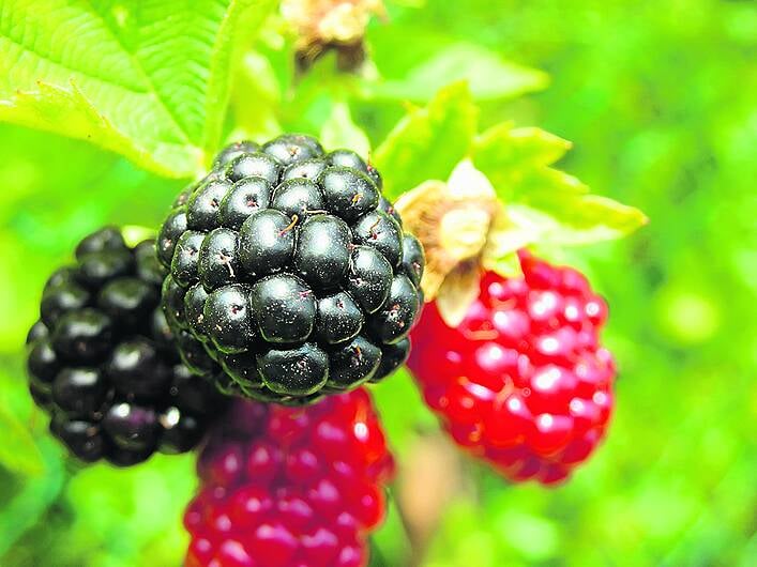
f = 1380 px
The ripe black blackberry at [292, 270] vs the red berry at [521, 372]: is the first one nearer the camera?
Yep.
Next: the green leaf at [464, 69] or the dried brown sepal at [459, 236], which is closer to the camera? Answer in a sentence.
Of the two, the green leaf at [464, 69] and the dried brown sepal at [459, 236], the one nearest the camera is the dried brown sepal.
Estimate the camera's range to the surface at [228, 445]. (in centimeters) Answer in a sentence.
The surface at [228, 445] sits 11.6 centimeters from the camera.
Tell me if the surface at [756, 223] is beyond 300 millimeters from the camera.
Nope.
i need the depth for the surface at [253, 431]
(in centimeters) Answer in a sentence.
The surface at [253, 431] is at a depth of 11.6 centimeters.
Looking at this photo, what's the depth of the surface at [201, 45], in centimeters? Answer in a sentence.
The distance from the camera to the surface at [201, 45] is 10.8 centimeters.
